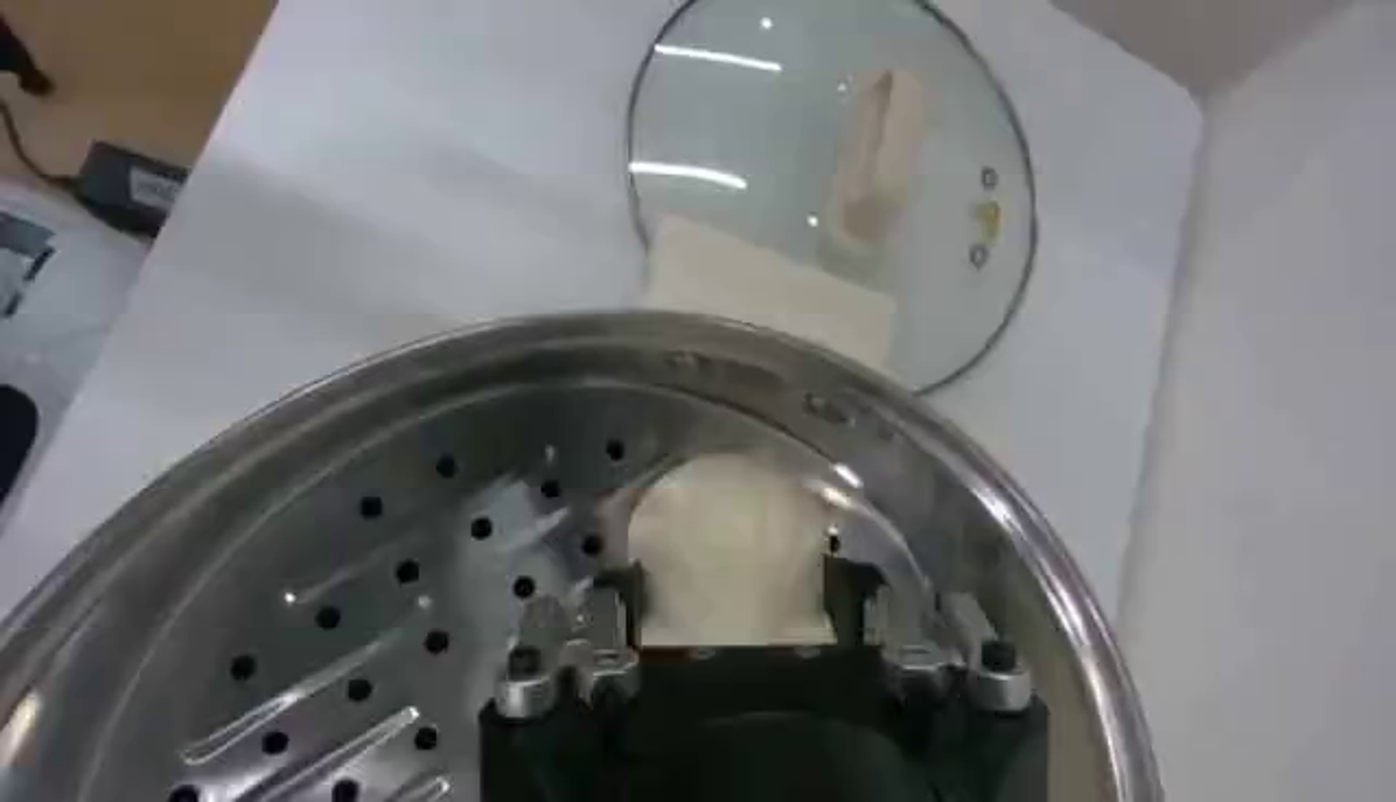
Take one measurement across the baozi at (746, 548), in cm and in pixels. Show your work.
Physical size ≈ 5.5 cm
Edge pixels: (627, 551), (825, 547)
Size in pixels = √((825 − 627)² + (551 − 547)²) = 198 px
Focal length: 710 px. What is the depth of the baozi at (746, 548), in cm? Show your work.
Depth = focal length × physical size / size in pixels = 710 × 5.5 / 198 = 19.7 cm
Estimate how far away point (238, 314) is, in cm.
34.6
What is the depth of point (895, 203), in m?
0.398
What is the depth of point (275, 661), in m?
0.202
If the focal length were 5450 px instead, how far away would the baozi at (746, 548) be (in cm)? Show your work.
Depth = focal length × physical size / size in pixels = 5450 × 5.5 / 198 = 151.4 cm
